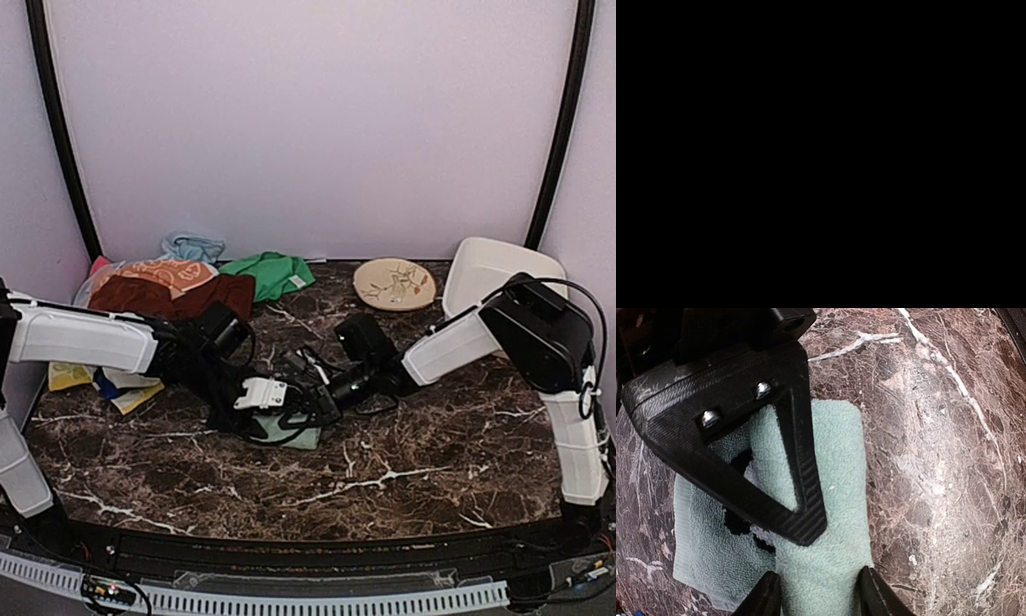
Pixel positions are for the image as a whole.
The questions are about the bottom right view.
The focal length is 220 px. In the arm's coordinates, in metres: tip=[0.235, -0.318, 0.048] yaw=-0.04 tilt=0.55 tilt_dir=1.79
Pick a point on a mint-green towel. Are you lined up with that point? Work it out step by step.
Mint-green towel: pixel (837, 456)
Where the gripper would land: (821, 579)
Error right in the picture ≈ 0.009 m
Error up in the picture ≈ 0.057 m
Picture right, in the arm's axes = (cos(yaw), sin(yaw)) = (cos(-0.04), sin(-0.04)) = (0.999, -0.040)
Picture up, in the arm's axes = (-sin(yaw), cos(yaw)) = (0.040, 0.999)
Move = error right · picture right + error up · picture up = 0.009 · (0.999, -0.040) + 0.057 · (0.040, 0.999) = (0.011, 0.057) m
New position = tip + move = (0.235, -0.318) + (0.011, 0.057) = (0.246, -0.261) m
Distance to move = √(0.011² + 0.057²) = 0.058 m
Lined up (within 0.02 m)? 0.058 ≥ 0.02, so no
